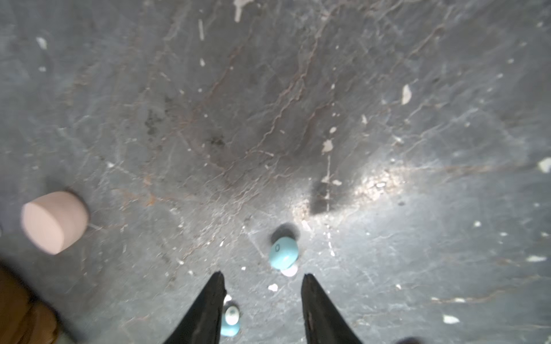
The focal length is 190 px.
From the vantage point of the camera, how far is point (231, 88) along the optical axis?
0.331 ft

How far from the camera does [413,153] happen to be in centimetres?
9.0

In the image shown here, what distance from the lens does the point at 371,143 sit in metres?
0.093

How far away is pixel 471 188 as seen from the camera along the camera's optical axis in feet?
0.294

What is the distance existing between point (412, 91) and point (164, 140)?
13.5 cm

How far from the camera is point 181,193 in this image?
139 mm

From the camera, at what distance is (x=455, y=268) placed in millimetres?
107

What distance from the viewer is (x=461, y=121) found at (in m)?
0.081

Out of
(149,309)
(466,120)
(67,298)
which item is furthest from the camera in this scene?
(67,298)

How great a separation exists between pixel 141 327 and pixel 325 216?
286mm

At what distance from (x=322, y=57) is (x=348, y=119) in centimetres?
2.9

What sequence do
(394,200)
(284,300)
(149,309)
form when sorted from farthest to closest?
1. (149,309)
2. (284,300)
3. (394,200)

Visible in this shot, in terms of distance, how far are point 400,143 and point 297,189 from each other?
0.054 metres

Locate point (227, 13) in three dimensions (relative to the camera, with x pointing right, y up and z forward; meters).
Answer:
(-0.017, 0.068, 0.088)

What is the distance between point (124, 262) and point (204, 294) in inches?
6.90

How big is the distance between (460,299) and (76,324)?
49.5cm

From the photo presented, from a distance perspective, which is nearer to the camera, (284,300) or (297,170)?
(297,170)

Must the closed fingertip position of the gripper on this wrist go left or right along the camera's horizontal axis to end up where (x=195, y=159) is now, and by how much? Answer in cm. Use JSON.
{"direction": "left", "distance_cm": 4.2}

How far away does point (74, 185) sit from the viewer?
0.554 ft

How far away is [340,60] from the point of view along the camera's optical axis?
0.084 metres

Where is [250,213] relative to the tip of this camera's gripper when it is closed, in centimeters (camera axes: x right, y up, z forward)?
(-0.8, 2.5, 3.5)

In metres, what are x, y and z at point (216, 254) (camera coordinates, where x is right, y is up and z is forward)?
(-0.037, -0.062, 0.154)

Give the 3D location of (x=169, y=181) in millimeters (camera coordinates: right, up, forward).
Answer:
(-67, -6, 138)

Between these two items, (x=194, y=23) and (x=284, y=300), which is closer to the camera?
(x=194, y=23)

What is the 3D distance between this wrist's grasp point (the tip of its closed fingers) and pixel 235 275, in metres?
0.073

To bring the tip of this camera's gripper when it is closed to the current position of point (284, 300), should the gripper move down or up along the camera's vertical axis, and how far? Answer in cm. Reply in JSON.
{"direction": "down", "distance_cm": 4.5}
